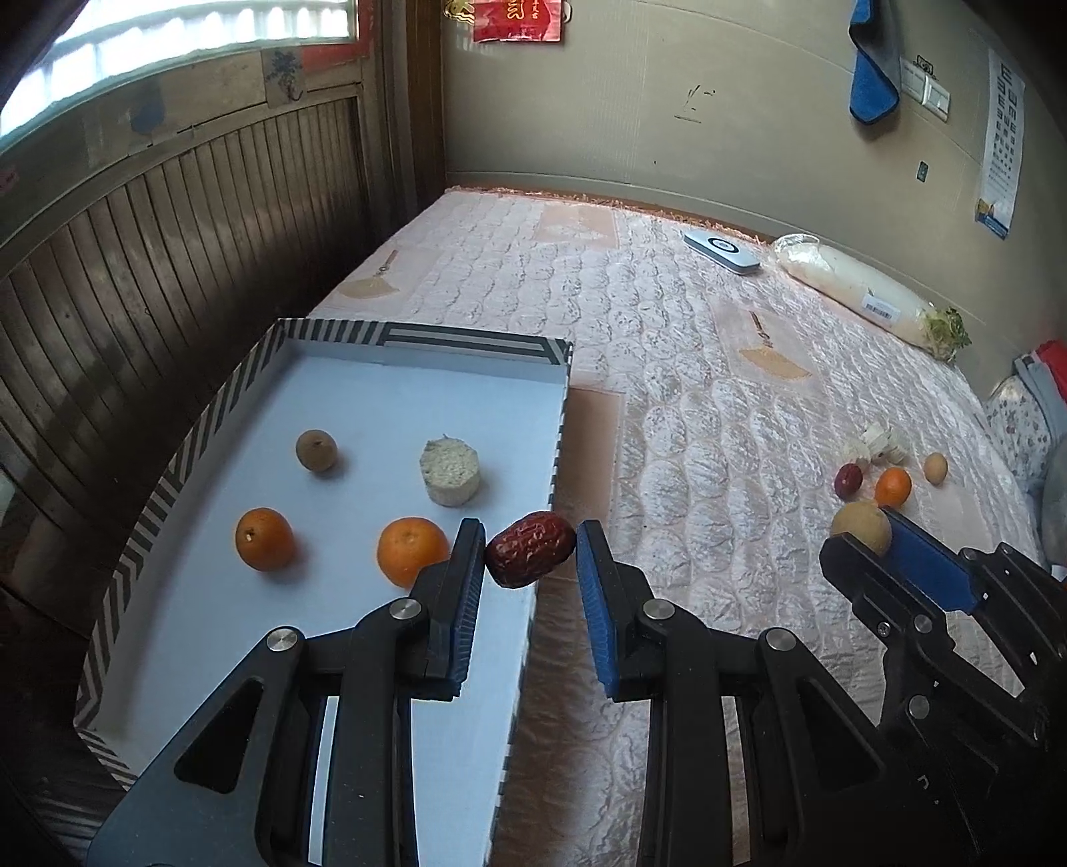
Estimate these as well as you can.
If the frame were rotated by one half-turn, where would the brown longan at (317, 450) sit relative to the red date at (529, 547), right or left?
right
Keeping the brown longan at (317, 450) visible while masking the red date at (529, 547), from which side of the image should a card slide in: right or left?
right
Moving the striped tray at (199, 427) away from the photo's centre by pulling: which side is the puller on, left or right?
left
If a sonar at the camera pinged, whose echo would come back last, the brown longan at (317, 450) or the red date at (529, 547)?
the brown longan
